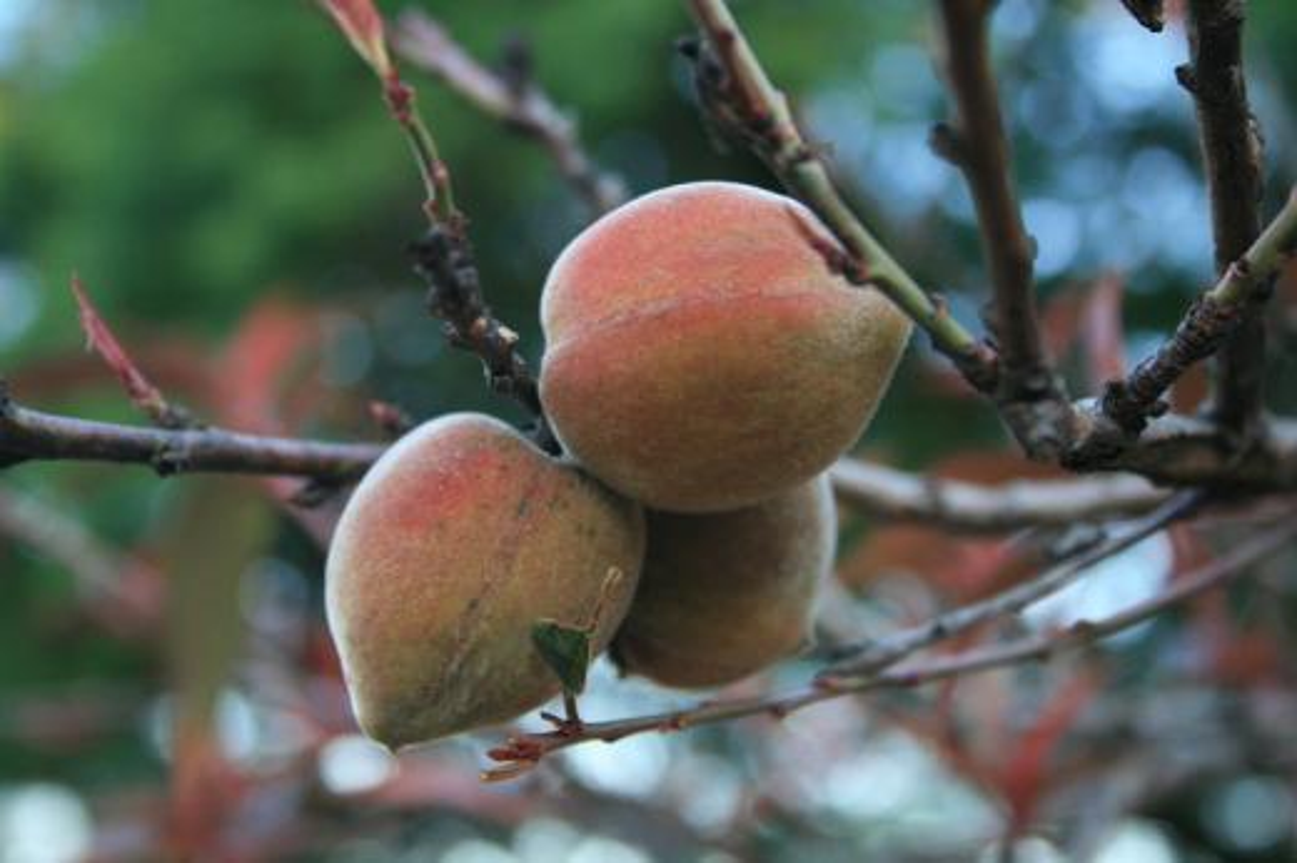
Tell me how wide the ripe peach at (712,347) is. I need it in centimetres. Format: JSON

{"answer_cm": 5.1}

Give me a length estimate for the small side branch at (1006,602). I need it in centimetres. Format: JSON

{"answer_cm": 6.7}

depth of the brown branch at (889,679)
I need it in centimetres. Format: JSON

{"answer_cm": 36.8}

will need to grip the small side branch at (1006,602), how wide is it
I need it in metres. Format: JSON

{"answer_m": 0.004}

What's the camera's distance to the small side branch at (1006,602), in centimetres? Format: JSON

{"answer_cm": 36.8}

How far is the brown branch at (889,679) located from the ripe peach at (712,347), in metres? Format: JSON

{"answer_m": 0.071}

